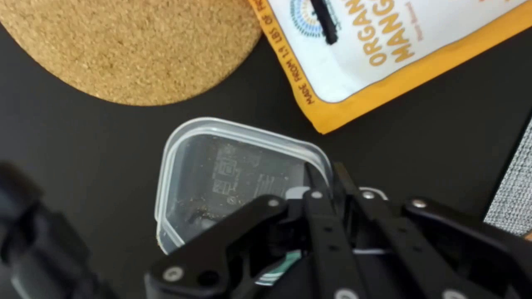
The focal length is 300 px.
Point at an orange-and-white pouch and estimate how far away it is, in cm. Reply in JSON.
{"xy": [373, 53], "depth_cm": 18.4}
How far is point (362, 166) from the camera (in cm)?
21.6
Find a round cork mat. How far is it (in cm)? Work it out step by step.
Position in the image: (137, 50)
Edge pixels: (27, 53), (249, 53)
Apparent span = 249 - 27 = 222 px
Real span ≈ 14.8 cm
Depth = focal length · real span / apparent span = 300 · 14.8 / 222 = 20.0 cm
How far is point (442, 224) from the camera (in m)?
0.109
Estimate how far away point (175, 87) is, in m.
0.203
